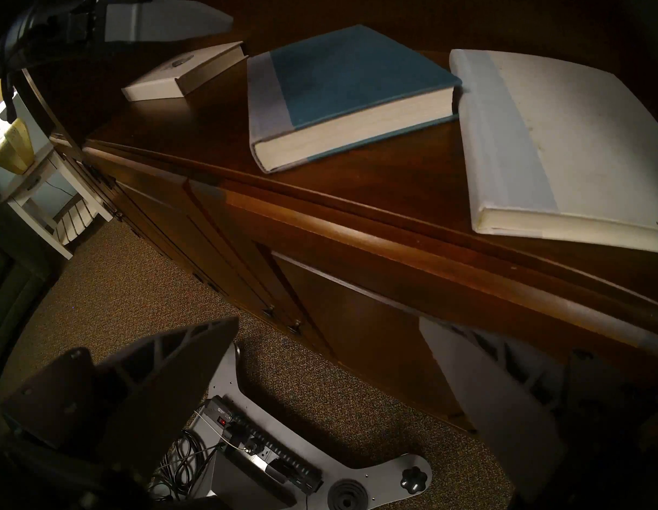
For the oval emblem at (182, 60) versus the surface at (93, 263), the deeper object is the surface at (93, 263).
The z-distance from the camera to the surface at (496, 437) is 5.7 cm.
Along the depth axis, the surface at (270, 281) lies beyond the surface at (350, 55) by 10.6 cm.
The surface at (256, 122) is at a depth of 19.2 cm.
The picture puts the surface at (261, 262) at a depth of 29.9 cm.
